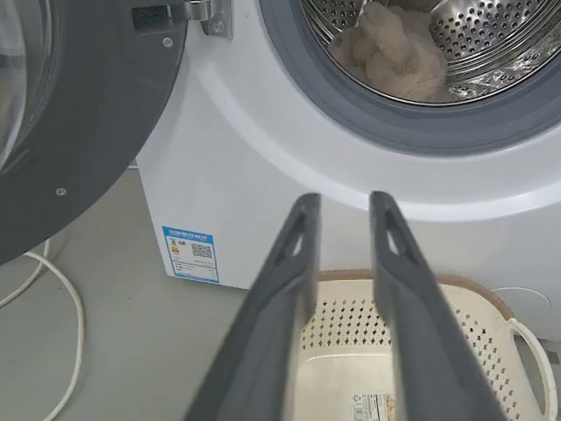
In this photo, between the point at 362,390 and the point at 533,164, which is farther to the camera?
the point at 362,390

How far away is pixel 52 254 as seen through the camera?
0.72 meters

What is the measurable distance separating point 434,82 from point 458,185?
0.582 feet

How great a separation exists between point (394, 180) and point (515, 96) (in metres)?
0.16

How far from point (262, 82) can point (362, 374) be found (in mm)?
405

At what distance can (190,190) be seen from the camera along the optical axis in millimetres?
503

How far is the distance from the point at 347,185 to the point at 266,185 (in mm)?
93

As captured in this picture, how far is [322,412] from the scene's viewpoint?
52.1 centimetres

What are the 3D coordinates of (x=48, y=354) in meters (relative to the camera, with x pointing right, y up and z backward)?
(-0.302, -0.189, -0.596)

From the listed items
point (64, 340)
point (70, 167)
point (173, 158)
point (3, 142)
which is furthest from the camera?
point (64, 340)

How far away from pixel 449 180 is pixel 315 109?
16.7 cm

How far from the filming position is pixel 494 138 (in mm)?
367

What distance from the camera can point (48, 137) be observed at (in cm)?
32.9

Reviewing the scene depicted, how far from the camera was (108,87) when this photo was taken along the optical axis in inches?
12.80

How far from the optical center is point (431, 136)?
390 mm

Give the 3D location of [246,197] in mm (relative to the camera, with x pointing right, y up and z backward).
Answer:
(-40, 16, -486)

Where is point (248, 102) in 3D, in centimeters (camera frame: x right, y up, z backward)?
(-3.3, 11.2, -41.8)

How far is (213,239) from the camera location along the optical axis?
1.825 ft

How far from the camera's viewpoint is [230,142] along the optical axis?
435mm

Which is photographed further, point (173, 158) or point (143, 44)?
point (173, 158)

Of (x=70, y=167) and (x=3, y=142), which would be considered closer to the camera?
(x=3, y=142)

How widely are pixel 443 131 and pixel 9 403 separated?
60.6cm

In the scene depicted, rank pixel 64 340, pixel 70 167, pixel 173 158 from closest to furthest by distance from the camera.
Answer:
pixel 70 167 → pixel 173 158 → pixel 64 340
